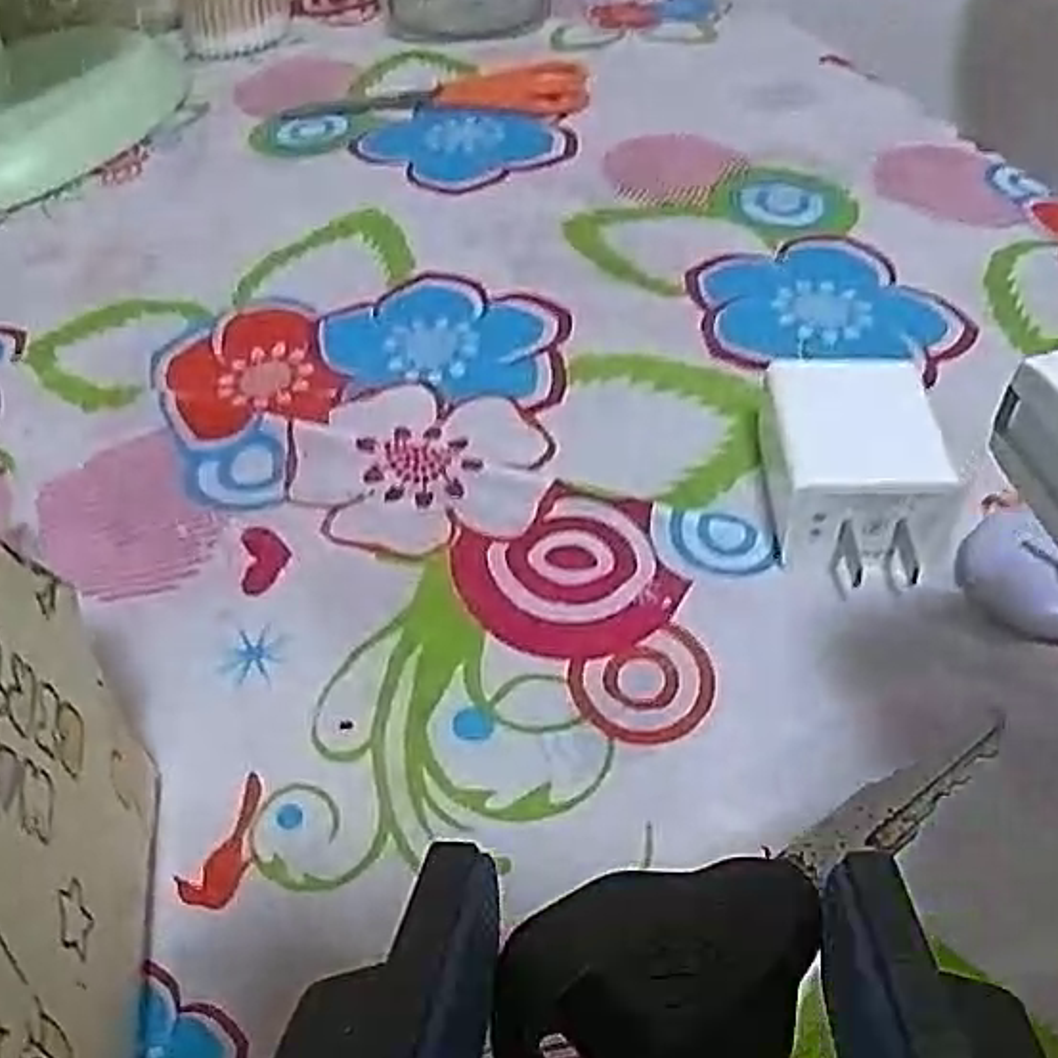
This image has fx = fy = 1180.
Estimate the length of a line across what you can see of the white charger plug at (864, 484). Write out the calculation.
Actual size ≈ 5.4 cm
Edge pixels: (864, 360), (864, 586)
Size in the image = 586 - 360 = 226 px
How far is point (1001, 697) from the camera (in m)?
0.239
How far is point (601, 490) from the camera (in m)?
0.279
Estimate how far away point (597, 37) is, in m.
0.491
